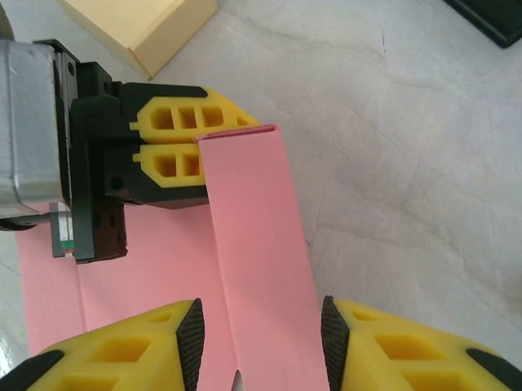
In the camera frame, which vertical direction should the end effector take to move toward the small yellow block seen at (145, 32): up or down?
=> Up.
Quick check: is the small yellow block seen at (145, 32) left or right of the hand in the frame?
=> Left.
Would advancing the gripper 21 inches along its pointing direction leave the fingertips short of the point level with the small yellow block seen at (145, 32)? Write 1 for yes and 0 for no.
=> 0
